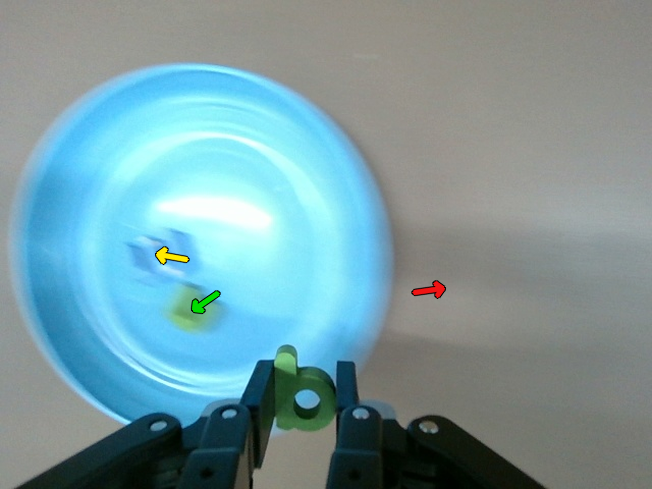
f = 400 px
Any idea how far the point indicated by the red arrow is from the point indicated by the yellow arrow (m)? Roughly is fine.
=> 0.16
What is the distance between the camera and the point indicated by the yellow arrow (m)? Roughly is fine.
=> 0.22
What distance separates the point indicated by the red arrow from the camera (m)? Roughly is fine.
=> 0.22
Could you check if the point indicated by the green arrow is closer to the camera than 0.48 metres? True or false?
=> true
